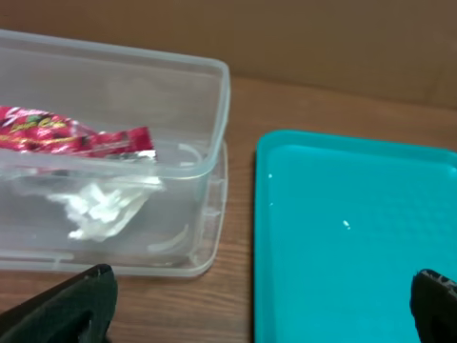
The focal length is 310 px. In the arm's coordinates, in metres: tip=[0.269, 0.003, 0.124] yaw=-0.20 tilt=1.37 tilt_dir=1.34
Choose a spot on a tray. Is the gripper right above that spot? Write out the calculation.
Tray: pixel (377, 210)
Spot straight below the gripper: below the picture
Error right in the picture ≈ 0.141 m
Error up in the picture ≈ 0.181 m
Picture right, in the arm's axes = (cos(yaw), sin(yaw)) = (cos(-0.20), sin(-0.20)) = (0.980, -0.199)
Picture up, in the arm's axes = (-sin(yaw), cos(yaw)) = (0.199, 0.980)
Move = error right * picture right + error up * picture up = 0.141 * (0.980, -0.199) + 0.181 * (0.199, 0.980) = (0.174, 0.149) m
Target = tip + move = (0.269, 0.003) + (0.174, 0.149) = (0.443, 0.152) m
Distance to move = sqrt(0.174^2 + 0.149^2) = 0.229 m
Lined up (within 0.02 m)? 0.229 >= 0.02, so no
